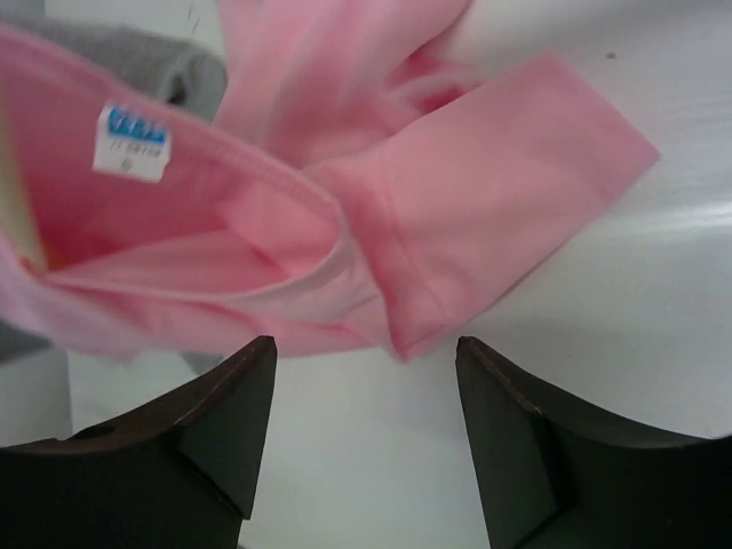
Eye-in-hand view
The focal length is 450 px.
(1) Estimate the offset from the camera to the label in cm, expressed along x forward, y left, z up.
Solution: [17.5, 9.4, 5.5]
